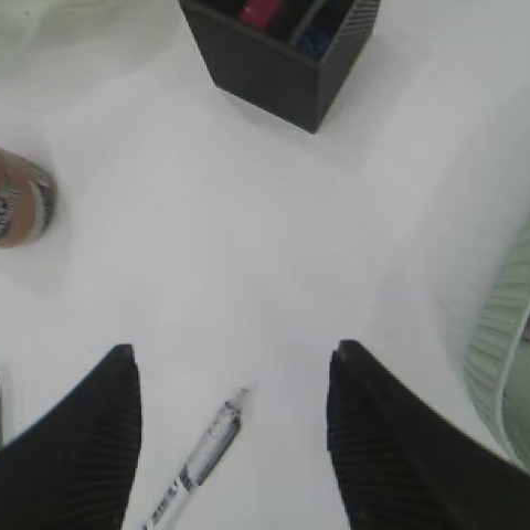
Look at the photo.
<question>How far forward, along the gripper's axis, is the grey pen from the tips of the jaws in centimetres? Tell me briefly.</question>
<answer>About 13.6 centimeters along the axis.</answer>
